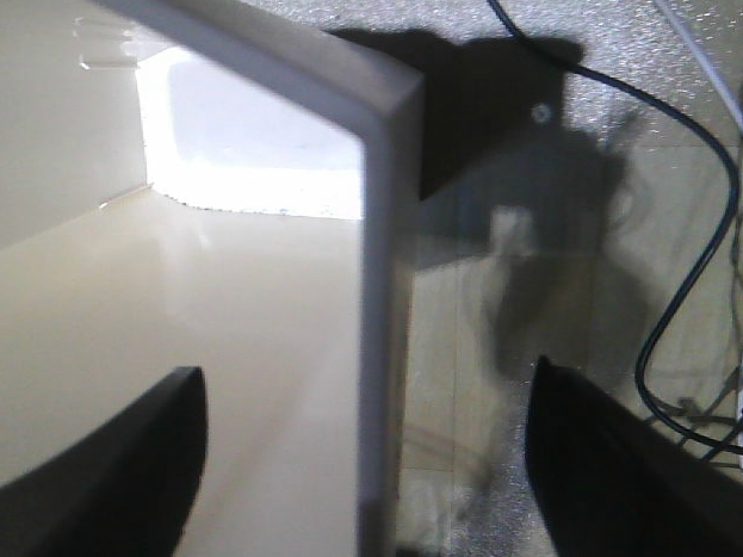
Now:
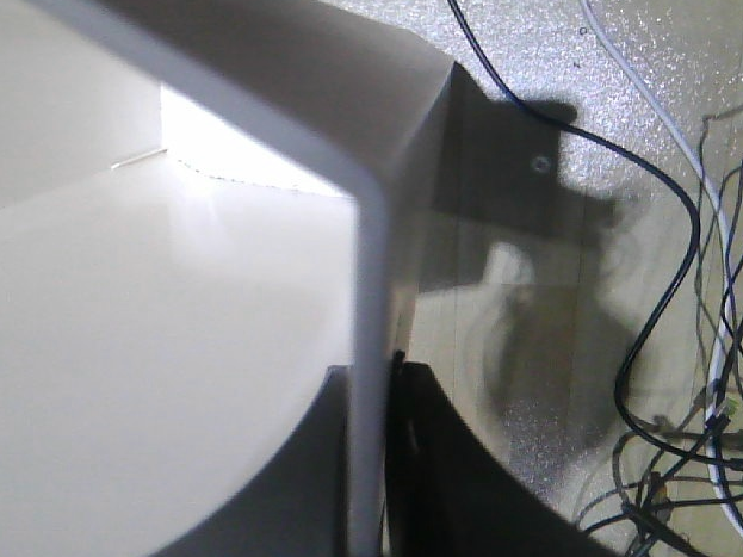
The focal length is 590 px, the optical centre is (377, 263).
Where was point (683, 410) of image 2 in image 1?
[713, 392]
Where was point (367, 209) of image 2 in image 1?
moved
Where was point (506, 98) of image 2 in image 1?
[508, 35]
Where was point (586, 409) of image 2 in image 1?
[603, 392]
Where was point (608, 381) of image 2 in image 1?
[628, 361]
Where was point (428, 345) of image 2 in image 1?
[428, 324]
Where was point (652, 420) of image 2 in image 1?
[678, 403]
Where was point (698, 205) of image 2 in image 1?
[737, 162]
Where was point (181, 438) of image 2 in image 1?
hidden
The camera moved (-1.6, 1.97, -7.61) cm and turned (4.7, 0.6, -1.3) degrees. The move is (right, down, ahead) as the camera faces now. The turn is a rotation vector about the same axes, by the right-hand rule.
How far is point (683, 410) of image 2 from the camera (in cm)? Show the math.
Match in image 1: (713, 392)
Lens distortion: small
Corrected for the turn = (713, 392) rotated by (-4.7, -0.6, 1.3) degrees = (709, 451)
Disparity in y = 451 - 410 = 41 px
Pixels from centre = 451 - 263 = 188 px
Depth = (focal length * move down - pixels from centre * move ahead) / disparity = (590 * 1.97 - 188 * (-7.61)) / 41 = (1162.3 - (-1430.68)) / 41 = 2592.98 / 41 = 63.2 cm
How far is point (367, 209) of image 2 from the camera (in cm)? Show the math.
Match in image 1: it moved, so can't triangulate
Depth ≈ 7.8 cm
